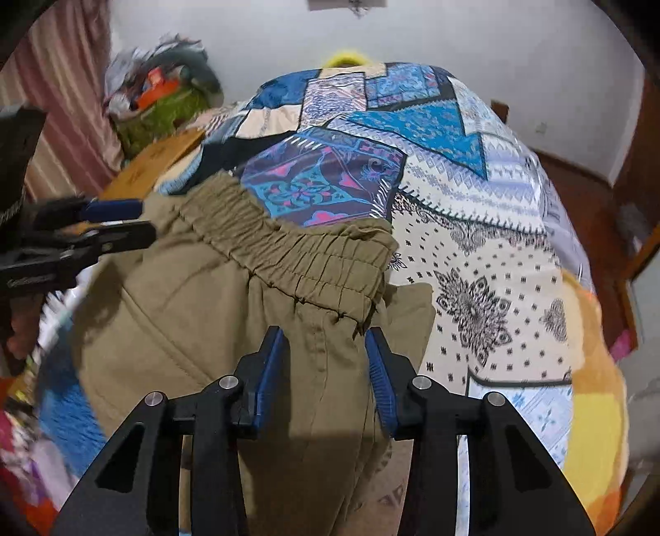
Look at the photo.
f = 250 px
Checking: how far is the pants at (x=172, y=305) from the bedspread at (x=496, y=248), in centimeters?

about 33.2 centimeters

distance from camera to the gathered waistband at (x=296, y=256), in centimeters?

about 14.5 centimeters

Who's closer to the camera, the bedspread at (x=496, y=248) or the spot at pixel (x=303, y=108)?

the bedspread at (x=496, y=248)

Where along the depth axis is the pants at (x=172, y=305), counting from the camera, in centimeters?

about 12.5 centimeters

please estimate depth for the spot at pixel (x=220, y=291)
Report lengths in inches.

about 5.2 inches

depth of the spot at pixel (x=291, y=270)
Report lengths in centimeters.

about 13.9 centimeters

